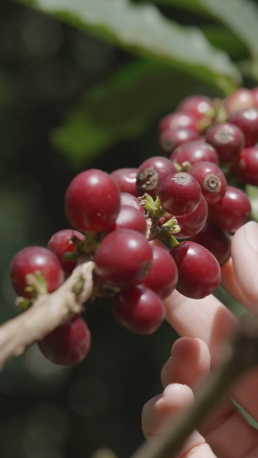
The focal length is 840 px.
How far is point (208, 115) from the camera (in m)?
0.31
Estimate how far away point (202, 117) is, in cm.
30.7
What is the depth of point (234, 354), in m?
0.16
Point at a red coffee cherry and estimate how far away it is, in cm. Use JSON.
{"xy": [92, 201], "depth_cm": 20.9}
